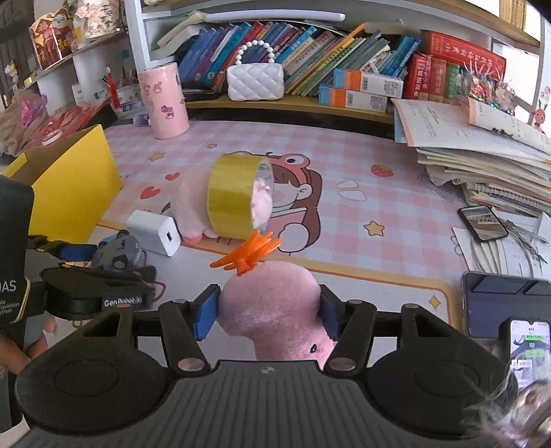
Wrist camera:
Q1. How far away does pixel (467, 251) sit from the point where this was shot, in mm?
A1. 244 mm.

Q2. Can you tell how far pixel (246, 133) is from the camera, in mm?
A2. 493 mm.

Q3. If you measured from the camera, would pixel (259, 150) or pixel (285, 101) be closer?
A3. Pixel (259, 150).

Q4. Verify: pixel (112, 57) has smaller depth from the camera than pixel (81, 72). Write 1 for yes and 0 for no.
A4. 0

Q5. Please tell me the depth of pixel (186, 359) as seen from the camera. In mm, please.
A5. 58 mm.

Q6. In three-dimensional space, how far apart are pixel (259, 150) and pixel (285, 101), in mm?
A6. 179 mm.

